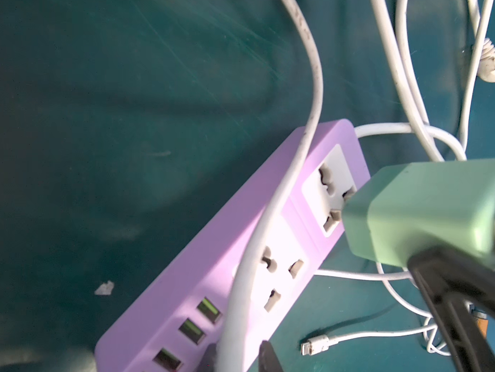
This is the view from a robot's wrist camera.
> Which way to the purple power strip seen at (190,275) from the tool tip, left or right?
left
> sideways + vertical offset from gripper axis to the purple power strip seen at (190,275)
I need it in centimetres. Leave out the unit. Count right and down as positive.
[-1.9, -2.2]
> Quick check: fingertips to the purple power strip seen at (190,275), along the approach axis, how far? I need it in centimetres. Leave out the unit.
1.4
